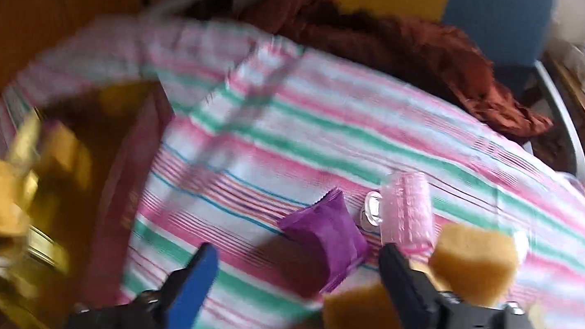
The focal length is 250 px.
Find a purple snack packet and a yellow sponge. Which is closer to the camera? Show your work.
Purple snack packet: pixel (323, 227), depth ~ 16.9 cm
Yellow sponge: pixel (477, 261), depth ~ 12.0 cm
Compare the depths: 12.0 < 16.9
Closer: yellow sponge
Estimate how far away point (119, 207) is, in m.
0.16
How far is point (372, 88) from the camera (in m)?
0.29
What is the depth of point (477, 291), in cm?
11.8
